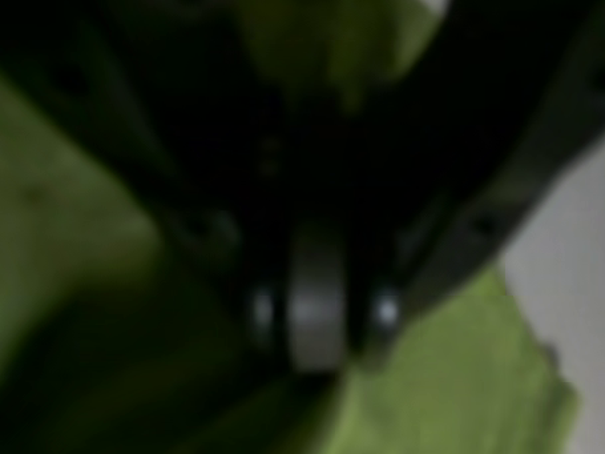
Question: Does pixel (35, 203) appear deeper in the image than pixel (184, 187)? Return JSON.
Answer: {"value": true}

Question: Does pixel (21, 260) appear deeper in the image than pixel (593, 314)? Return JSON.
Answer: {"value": false}

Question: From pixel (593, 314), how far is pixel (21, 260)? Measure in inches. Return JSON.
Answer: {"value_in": 13.1}

